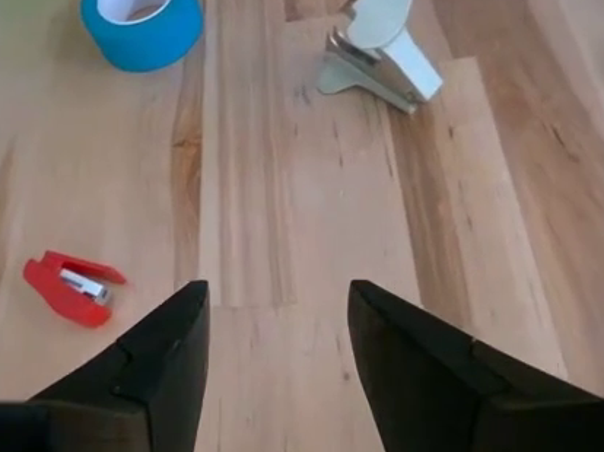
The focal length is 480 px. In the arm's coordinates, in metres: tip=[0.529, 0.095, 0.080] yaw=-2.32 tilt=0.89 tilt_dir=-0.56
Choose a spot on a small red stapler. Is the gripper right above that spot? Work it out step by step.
Small red stapler: pixel (73, 286)
Where the gripper would land: (317, 367)
Offset right in the picture ≈ -0.094 m
Offset up in the picture ≈ 0.032 m
Picture right, in the arm's axes = (cos(yaw), sin(yaw)) = (cos(-2.32), sin(-2.32)) = (-0.681, -0.732)
Picture up, in the arm's axes = (-sin(yaw), cos(yaw)) = (0.732, -0.681)
Move = offset right × picture right + offset up × picture up = -0.094 × (-0.681, -0.732) + 0.032 × (0.732, -0.681) = (0.087, 0.047) m
New position = tip + move = (0.529, 0.095) + (0.087, 0.047) = (0.616, 0.142) m
Length of the move = √(0.087² + 0.047²) = 0.099 m
Lined up (within 0.02 m)? 0.099 ≥ 0.02, so no
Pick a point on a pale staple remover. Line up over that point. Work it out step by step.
Pale staple remover: pixel (378, 48)
Where the gripper would land: (317, 367)
Offset right in the picture ≈ 0.037 m
Offset up in the picture ≈ 0.119 m
Picture right, in the arm's axes = (cos(yaw), sin(yaw)) = (cos(-2.32), sin(-2.32)) = (-0.681, -0.732)
Picture up, in the arm's axes = (-sin(yaw), cos(yaw)) = (0.732, -0.681)
Move = offset right × picture right + offset up × picture up = 0.037 × (-0.681, -0.732) + 0.119 × (0.732, -0.681) = (0.062, -0.108) m
New position = tip + move = (0.529, 0.095) + (0.062, -0.108) = (0.591, -0.013) m
Length of the move = √(0.062² + (-0.108)²) = 0.125 m
Lined up before moving (within 0.02 m)? 0.125 ≥ 0.02, so no
